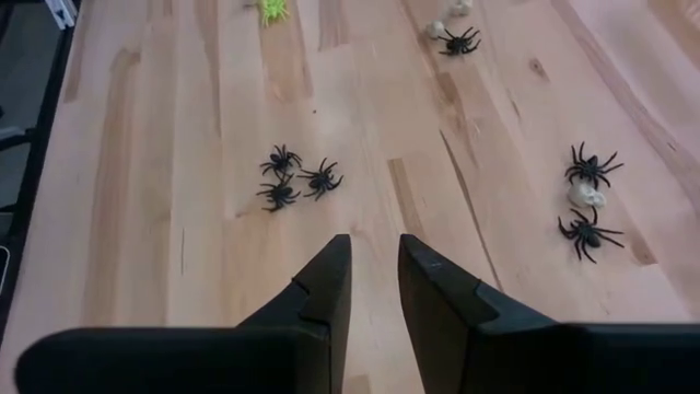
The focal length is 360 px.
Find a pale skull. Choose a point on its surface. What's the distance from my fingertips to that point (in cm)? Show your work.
Where the fingertips would meet: pixel (382, 255), depth: about 10.9 cm
Pale skull: pixel (586, 196), depth: about 21.9 cm
Ahead = object depth - fingertip depth = 21.9 - 10.9 = 11.0 cm
Right of the fingertips: about 13.8 cm
Down from the fingertips: about -1.7 cm
Distance = sqrt(ahead^2 + right^2 + down^2) = sqrt(11.0^2 + 13.8^2 + (-1.7)^2) = 17.7 cm
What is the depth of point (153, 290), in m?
0.260
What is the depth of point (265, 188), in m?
0.275
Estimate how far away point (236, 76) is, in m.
0.332
